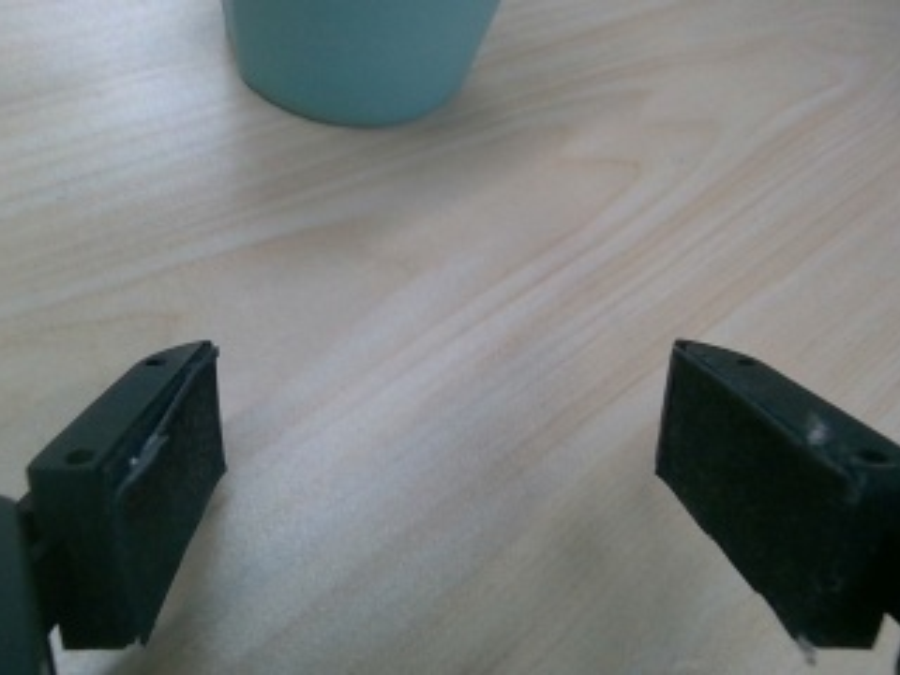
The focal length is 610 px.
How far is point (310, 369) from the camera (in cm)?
12.3
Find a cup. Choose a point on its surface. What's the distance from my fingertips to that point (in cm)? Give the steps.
Where the fingertips would meet: pixel (435, 378), depth: about 11.4 cm
Cup: pixel (355, 63), depth: about 14.1 cm
Forward = object depth - fingertip depth = 14.1 - 11.4 = 2.7 cm
Right of the fingertips: about -1.6 cm
Down from the fingertips: about -7.1 cm
Total distance = sqrt(forward^2 + right^2 + down^2) = sqrt(2.7^2 + (-1.6)^2 + (-7.1)^2) = 7.8 cm
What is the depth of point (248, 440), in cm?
11.4
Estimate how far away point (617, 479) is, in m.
0.122
